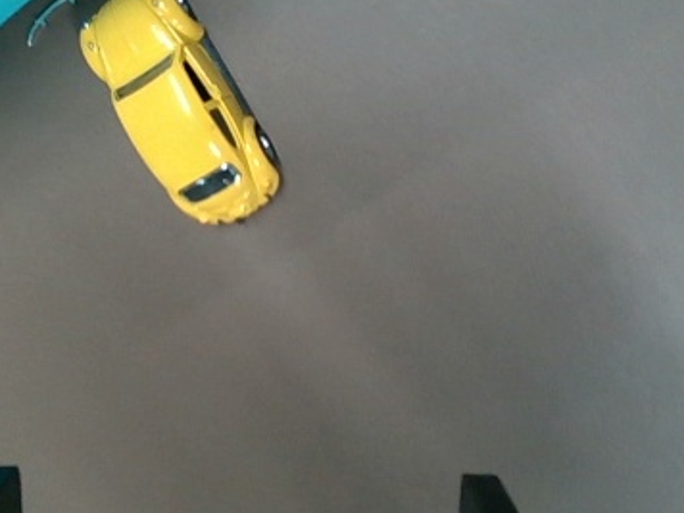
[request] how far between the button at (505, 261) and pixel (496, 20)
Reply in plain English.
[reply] I don't see a button.
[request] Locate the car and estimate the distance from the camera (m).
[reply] (181, 104), 0.289 m
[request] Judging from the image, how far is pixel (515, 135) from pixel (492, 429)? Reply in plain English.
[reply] Measured in 3D, the distance from pixel (515, 135) to pixel (492, 429) is 0.137 m.
